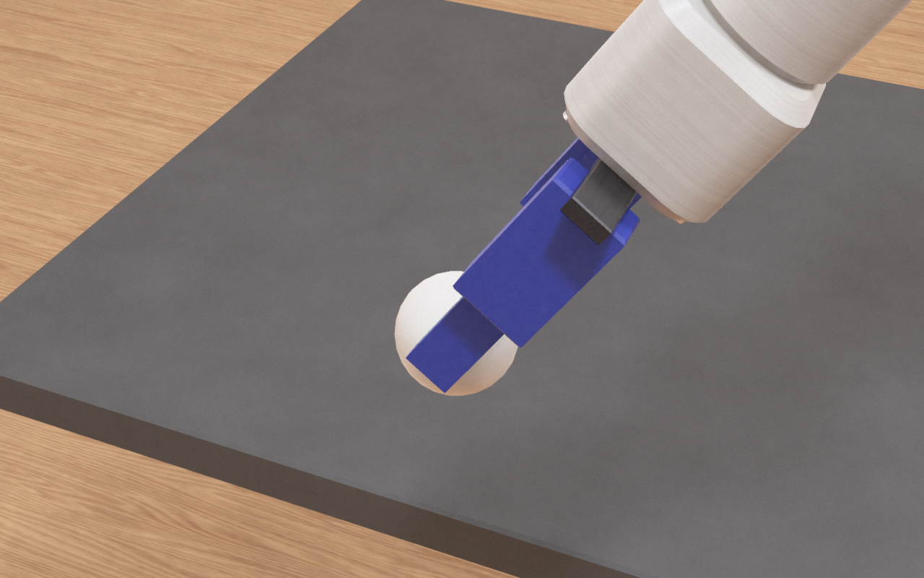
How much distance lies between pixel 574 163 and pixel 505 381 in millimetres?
429

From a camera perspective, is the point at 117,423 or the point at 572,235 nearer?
the point at 572,235

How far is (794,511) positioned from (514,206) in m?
0.311

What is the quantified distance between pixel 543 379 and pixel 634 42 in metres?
0.457

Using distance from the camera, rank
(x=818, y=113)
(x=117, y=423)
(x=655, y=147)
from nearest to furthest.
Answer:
(x=655, y=147) < (x=117, y=423) < (x=818, y=113)

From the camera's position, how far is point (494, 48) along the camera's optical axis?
117.7 centimetres

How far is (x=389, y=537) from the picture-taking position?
171.4cm

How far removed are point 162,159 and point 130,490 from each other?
29.52 inches

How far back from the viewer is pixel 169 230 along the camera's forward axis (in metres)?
0.978

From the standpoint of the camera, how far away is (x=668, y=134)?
41.1 centimetres

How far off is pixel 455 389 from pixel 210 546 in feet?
4.179

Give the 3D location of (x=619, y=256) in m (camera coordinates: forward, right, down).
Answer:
(0.946, 0.096, -0.020)

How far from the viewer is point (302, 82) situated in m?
1.137

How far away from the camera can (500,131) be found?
1.073 m

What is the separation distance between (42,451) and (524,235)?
151.7 cm

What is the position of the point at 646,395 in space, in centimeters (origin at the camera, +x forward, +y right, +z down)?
(83.7, 9.9, 5.7)

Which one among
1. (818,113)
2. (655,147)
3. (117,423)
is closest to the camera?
(655,147)

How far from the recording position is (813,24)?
0.393 metres

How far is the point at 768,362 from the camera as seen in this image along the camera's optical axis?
859 mm

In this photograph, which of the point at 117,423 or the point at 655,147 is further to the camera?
the point at 117,423

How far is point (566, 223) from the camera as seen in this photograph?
0.422m

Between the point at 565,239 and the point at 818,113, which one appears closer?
the point at 565,239

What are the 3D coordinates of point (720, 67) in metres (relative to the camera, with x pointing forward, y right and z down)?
(0.399, 0.066, -0.057)
